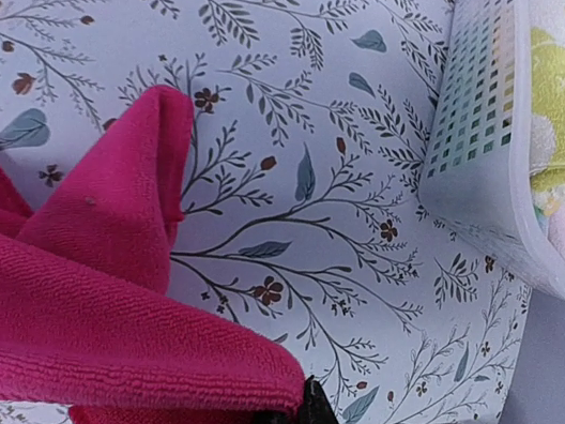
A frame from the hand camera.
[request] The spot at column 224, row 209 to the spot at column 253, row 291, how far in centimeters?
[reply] About 4.5cm.
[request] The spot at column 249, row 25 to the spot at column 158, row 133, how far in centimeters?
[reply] About 9.0cm.
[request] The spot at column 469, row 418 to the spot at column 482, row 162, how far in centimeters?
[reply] About 24.6cm.
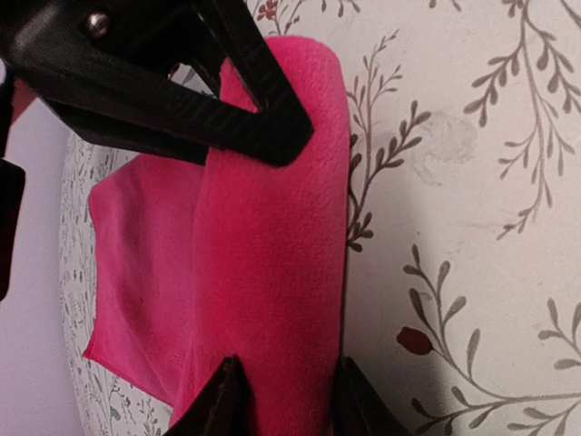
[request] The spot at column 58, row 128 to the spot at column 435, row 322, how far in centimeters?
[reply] About 69.1cm.
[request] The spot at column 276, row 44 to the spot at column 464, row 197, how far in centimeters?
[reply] About 7.5cm.
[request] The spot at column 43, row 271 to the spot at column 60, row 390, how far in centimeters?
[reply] About 21.2cm.
